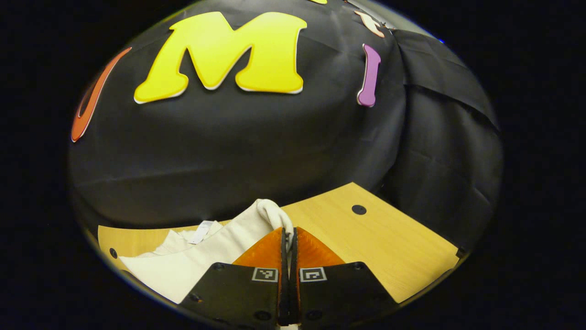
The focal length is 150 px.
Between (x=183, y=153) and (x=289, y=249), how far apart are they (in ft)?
0.852

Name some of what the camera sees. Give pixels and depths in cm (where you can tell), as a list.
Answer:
- garment [174, 266]
- counter [389, 247]: 25.8 cm
- sleeve [270, 215]

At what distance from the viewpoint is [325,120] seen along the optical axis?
1.192ft

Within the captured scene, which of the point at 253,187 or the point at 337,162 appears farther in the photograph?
the point at 337,162

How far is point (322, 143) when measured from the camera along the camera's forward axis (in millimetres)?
397

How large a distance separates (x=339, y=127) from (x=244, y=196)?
0.336m

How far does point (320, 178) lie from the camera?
1.541 feet

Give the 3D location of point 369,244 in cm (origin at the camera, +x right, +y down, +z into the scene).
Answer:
(18.6, 21.0, 27.3)

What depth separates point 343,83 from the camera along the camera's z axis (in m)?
0.333

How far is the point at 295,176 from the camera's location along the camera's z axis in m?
0.408

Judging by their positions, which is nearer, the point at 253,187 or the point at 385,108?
the point at 253,187

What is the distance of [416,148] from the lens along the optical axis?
21.32 inches

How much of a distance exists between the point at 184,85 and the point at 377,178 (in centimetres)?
84.8

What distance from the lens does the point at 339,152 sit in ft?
1.495

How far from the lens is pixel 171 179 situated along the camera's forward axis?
227 mm

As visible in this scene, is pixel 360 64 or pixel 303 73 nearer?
pixel 303 73

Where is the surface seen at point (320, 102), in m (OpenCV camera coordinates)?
(0.069, -0.183, 0.326)

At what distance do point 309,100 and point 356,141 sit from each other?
26.9 cm
